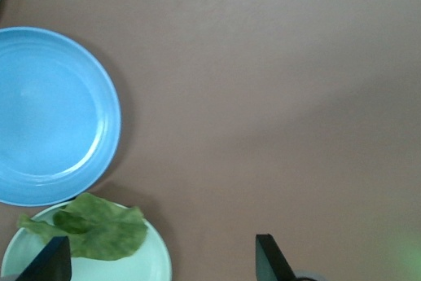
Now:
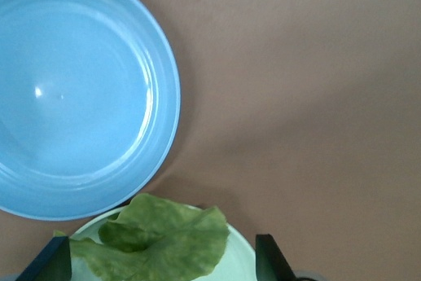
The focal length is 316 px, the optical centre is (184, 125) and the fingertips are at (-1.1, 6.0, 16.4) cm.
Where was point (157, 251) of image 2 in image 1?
[93, 235]
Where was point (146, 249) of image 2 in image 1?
[85, 233]
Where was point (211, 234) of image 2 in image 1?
[135, 227]
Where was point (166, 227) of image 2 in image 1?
[102, 218]
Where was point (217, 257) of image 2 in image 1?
[138, 244]
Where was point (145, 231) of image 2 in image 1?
[86, 220]
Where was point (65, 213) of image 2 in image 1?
[29, 201]
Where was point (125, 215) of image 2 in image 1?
[72, 206]
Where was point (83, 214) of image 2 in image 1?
[42, 203]
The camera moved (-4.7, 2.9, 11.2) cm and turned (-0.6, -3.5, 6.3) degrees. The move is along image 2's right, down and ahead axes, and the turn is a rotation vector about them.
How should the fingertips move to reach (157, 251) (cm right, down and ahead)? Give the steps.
Match in image 1: (93, 235)
Lens distortion: small
With the camera's turn undone = (93, 235) rotated by (0.6, 3.5, -6.3) degrees = (126, 238)
Parallax in x = 126 − 157 = -31 px
Pixels from centre = 126 − 184 = -58 px
Depth = (focal length × move right − pixels from centre × move ahead) ÷ parallax = (316 × (-4.7) − (-58) × 11.2) ÷ (-31) = (-1485.2 − (-649.6)) ÷ (-31) = -835.6 ÷ (-31) = 27.0 cm
Right of the camera = (x − centre x) × depth ÷ focal length = (157 − 184) × 27.0 ÷ 316 = -2.3 cm
Down from the camera = (y − centre y) × depth ÷ focal length = (251 − 125) × 27.0 ÷ 316 = 10.8 cm
From the fingertips = (right, down, depth) − fingertips = (-2.3, 10.8, 27.0) − (-1.1, 6.0, 16.4) = (-1.2, 4.8, 10.6) cm
Between the fingers? no
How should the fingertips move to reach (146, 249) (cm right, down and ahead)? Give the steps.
Match in image 1: (85, 233)
Lens distortion: small
With the camera's turn undone = (85, 233) rotated by (0.6, 3.5, -6.3) degrees = (118, 237)
Parallax in x = 118 − 146 = -28 px
Pixels from centre = 118 − 184 = -66 px
Depth = (focal length × move right − pixels from centre × move ahead) ÷ parallax = (316 × (-4.7) − (-66) × 11.2) ÷ (-28) = (-1485.2 − (-739.2)) ÷ (-28) = -746 ÷ (-28) = 26.6 cm
Right of the camera = (x − centre x) × depth ÷ focal length = (146 − 184) × 26.6 ÷ 316 = -3.2 cm
Down from the camera = (y − centre y) × depth ÷ focal length = (249 − 125) × 26.6 ÷ 316 = 10.4 cm
From the fingertips = (right, down, depth) − fingertips = (-3.2, 10.4, 26.6) − (-1.1, 6.0, 16.4) = (-2.1, 4.4, 10.2) cm
Between the fingers? no
